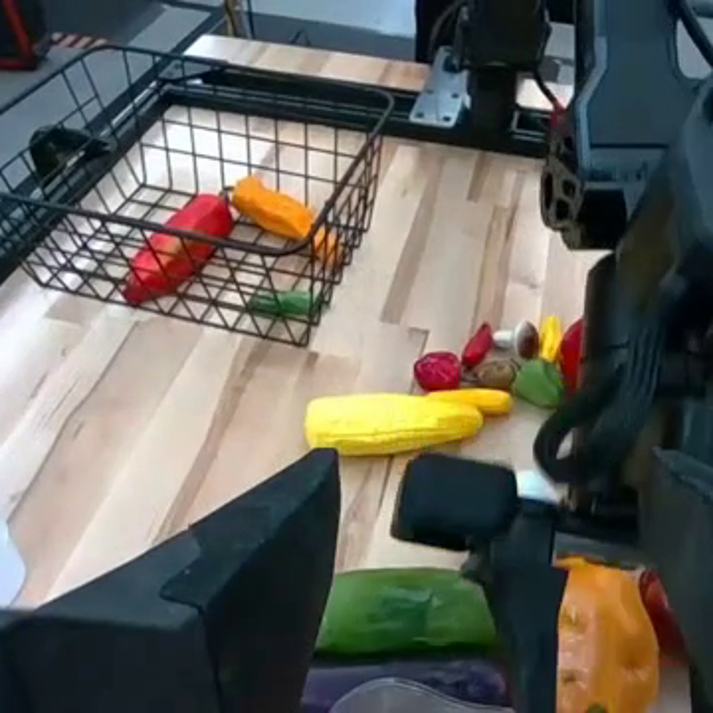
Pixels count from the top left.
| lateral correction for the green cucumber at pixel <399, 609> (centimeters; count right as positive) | -3.0 |
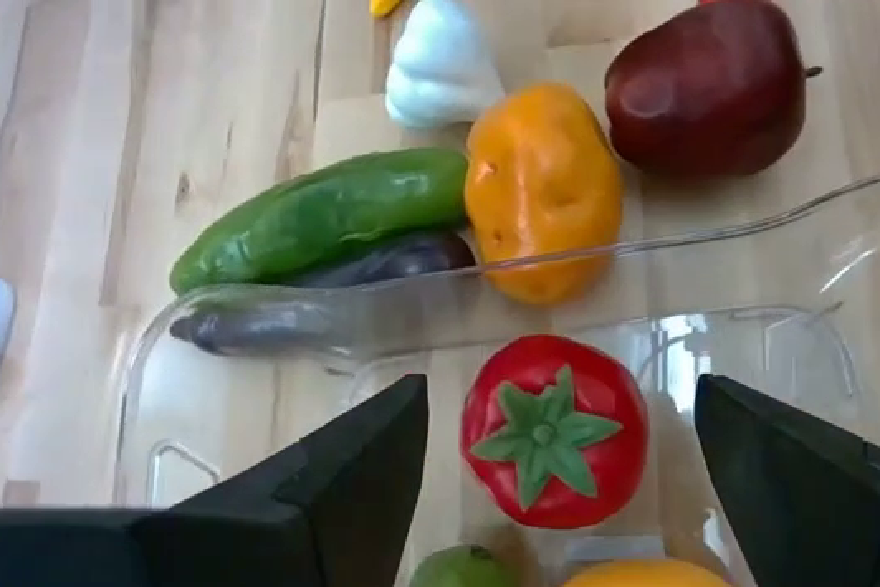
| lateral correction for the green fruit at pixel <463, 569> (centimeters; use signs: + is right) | -3.0 |
